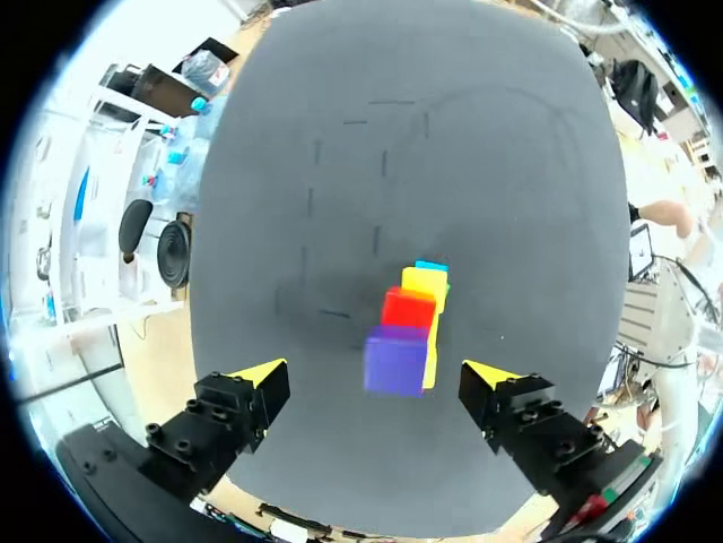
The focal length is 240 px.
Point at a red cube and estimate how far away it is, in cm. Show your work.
Position in the image: (408, 308)
Opposite edges: (384, 305), (434, 310)
Size in the image = √((434 - 384)² + (310 - 305)²) = 50 px
Physical size ≈ 3.0 cm
Depth = focal length × physical size / size in the image = 240 × 3.0 / 50 = 14.4 cm
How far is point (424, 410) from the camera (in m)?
0.259
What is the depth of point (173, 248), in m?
0.777
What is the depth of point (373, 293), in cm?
26.0
